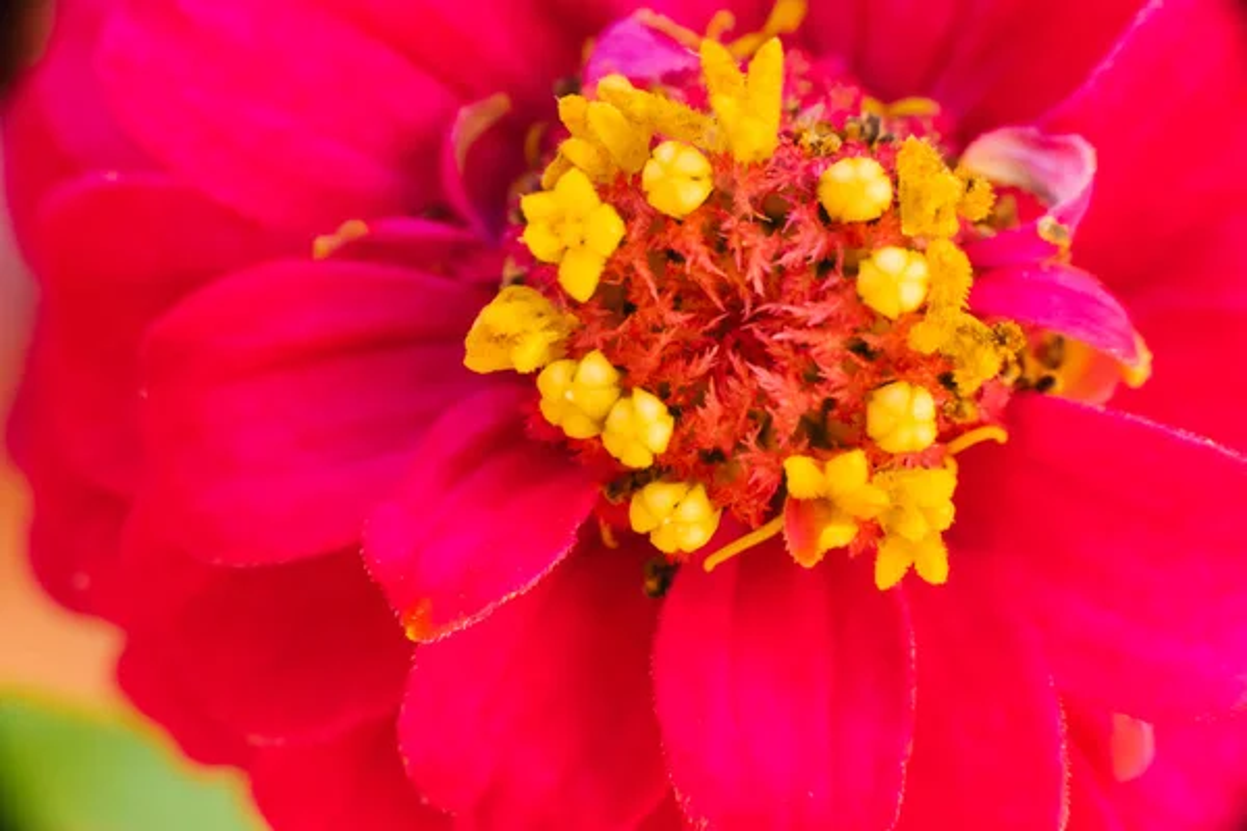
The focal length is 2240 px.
sensor-to-point at column 882, row 210 distance ... 86 mm
sensor-to-magenta petal located at column 296, row 404 distance ... 92 mm
sensor-to-cluster of yellow florets distance ... 85 mm
sensor-to-point at column 242, row 667 distance ... 96 mm
sensor-to-point at column 703, row 341 distance ... 86 mm
sensor-to-point at column 1225, row 215 distance ... 93 mm
the cluster of yellow florets located at column 882, row 287 → the magenta petal located at column 296, row 404 length ... 25 mm
Euclidean distance the point at column 703, row 341 to the point at column 1225, row 215 ... 24 mm
